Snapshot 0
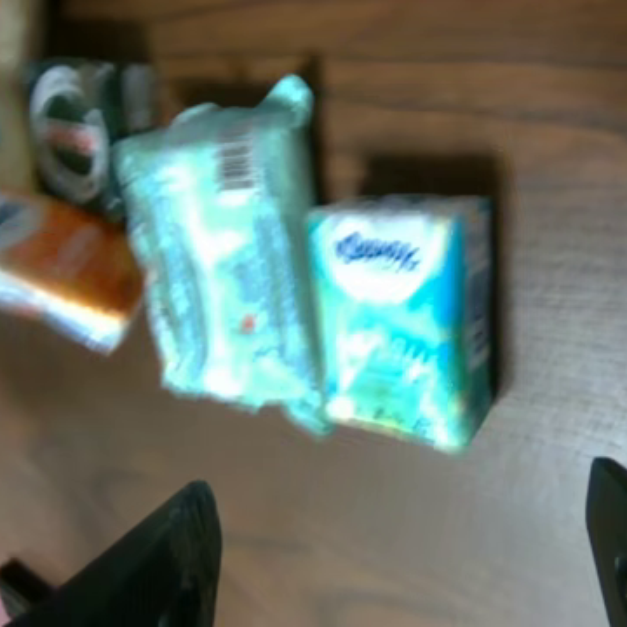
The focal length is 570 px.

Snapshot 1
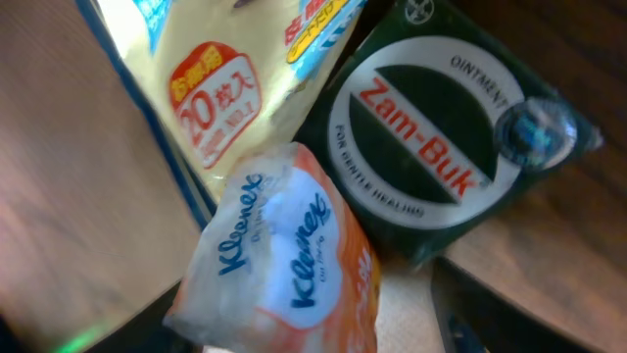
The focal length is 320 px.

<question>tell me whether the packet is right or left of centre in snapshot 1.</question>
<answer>right</answer>
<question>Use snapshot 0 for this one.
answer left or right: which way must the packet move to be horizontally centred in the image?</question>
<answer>right</answer>
